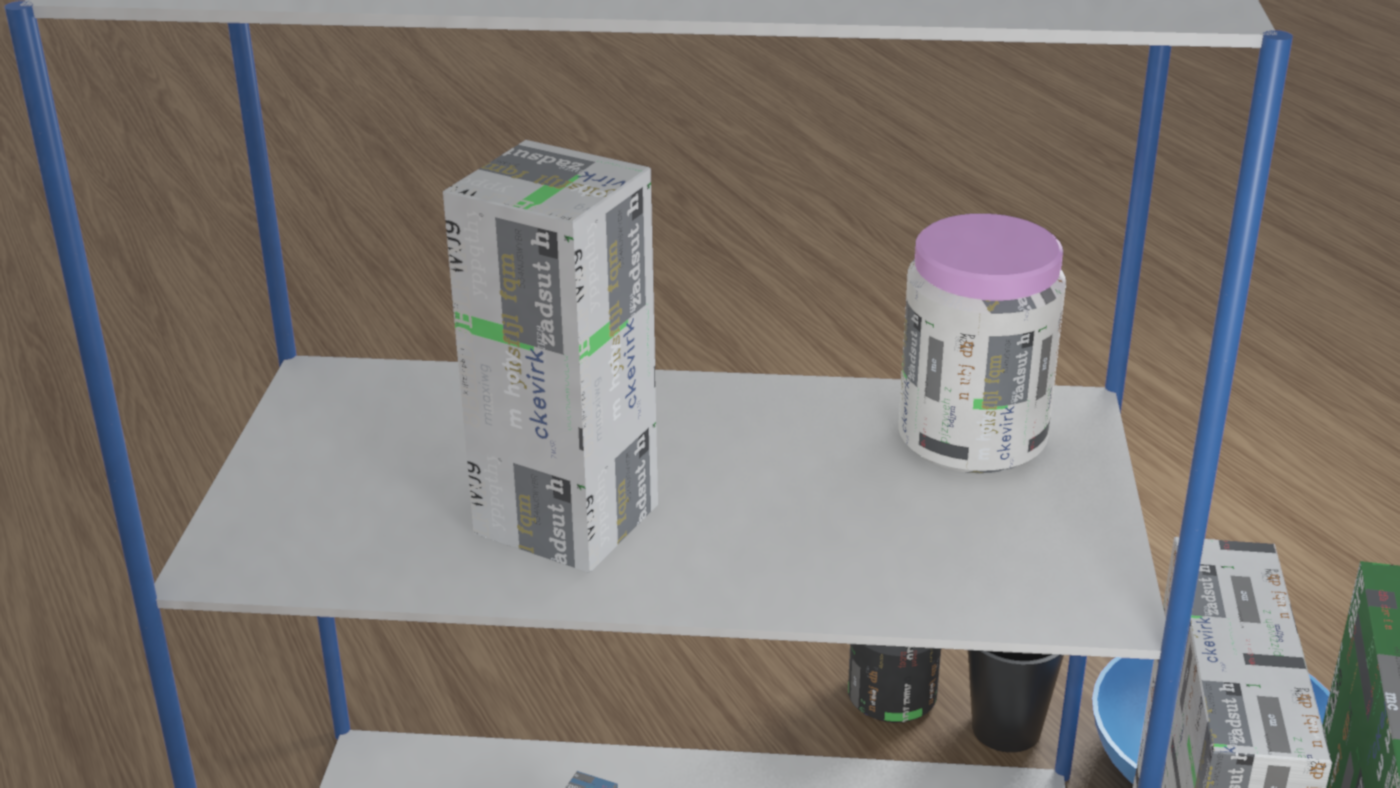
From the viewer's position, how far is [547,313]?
0.830 meters

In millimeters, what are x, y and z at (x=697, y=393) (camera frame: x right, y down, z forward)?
(-2, 0, 1052)

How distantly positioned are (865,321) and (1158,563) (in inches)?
18.05

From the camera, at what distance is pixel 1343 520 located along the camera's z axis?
4.841 ft

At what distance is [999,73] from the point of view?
2.369 metres

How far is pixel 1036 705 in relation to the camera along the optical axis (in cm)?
121.1

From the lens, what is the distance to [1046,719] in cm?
126.6

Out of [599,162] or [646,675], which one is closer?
[599,162]

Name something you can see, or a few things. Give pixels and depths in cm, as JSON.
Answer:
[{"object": "jar", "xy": [981, 342], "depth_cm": 92.7}]

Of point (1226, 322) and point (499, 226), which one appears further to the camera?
point (499, 226)

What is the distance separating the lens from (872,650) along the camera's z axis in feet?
4.037

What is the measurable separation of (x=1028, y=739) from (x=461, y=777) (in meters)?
0.396

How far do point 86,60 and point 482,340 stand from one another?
1794 mm

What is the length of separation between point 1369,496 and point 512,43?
1.412 m

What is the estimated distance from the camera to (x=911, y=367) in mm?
966

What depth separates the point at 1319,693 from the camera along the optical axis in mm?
1219

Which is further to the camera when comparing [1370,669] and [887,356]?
[887,356]

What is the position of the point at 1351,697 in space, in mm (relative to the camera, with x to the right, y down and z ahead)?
(357, 166, 962)
